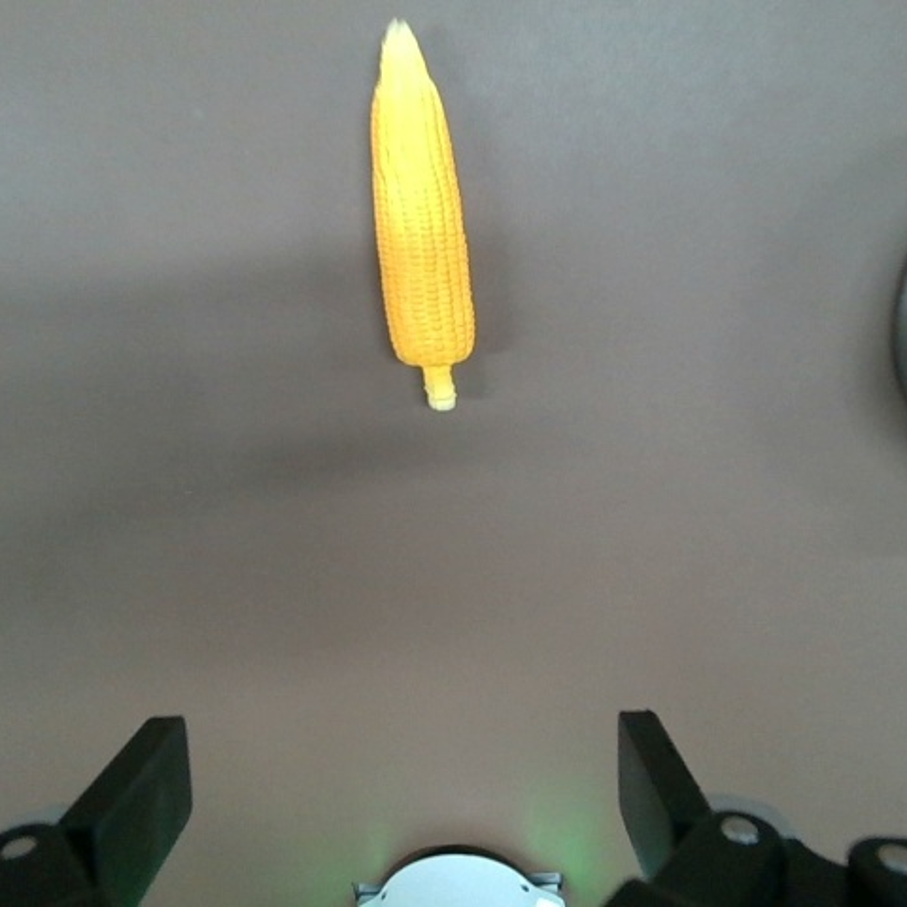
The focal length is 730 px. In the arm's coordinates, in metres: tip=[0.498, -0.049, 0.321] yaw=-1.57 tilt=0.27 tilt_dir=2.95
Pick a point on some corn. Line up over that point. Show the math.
Corn: pixel (420, 208)
Going straight down, the gripper lands at: (458, 360)
Error right in the picture ≈ -0.018 m
Error up in the picture ≈ 0.094 m
Picture right, in the arm's axes = (cos(yaw), sin(yaw)) = (cos(-1.57), sin(-1.57)) = (0.001, -1.000)
Picture up, in the arm's axes = (-sin(yaw), cos(yaw)) = (1.000, 0.001)
Move = error right · picture right + error up · picture up = -0.018 · (0.001, -1.000) + 0.094 · (1.000, 0.001) = (0.094, 0.018) m
Target = tip + move = (0.498, -0.049) + (0.094, 0.018) = (0.592, -0.031) m
Length of the move = √(0.094² + 0.018²) = 0.096 m
Lined up before moving (within 0.02 m)? 0.096 ≥ 0.02, so no
